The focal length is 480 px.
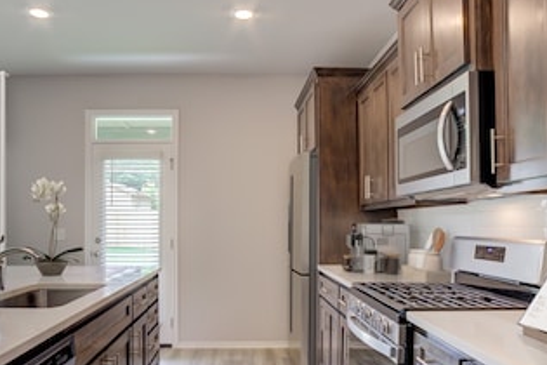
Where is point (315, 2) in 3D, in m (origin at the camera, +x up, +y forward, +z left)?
(1.17, 3.35, -0.27)

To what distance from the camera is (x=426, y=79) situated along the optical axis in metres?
2.16

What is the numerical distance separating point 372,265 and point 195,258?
84.7 inches

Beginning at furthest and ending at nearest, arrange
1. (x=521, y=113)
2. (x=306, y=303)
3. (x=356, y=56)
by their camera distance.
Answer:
1. (x=356, y=56)
2. (x=306, y=303)
3. (x=521, y=113)

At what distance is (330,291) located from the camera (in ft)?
10.1

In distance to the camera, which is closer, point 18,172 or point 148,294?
point 148,294

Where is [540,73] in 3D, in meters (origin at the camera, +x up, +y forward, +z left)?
(0.32, 1.54, -0.81)

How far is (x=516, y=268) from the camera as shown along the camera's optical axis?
1.95 m

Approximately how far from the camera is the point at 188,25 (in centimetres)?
369

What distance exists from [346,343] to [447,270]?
741mm

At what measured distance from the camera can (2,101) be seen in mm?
4617

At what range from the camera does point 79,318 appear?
5.07 feet

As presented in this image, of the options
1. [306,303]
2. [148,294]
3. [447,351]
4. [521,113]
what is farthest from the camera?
[306,303]

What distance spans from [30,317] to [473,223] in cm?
219

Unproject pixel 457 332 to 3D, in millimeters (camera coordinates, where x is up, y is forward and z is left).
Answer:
(-429, 1333, -516)

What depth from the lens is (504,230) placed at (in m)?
2.28

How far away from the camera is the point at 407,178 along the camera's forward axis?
2.43 meters

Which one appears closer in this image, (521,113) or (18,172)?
(521,113)

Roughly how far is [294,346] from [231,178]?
175 cm

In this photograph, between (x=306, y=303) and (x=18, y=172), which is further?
(x=18, y=172)

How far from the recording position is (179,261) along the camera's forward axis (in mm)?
4663

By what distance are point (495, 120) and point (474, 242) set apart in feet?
2.45

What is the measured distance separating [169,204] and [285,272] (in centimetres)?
135
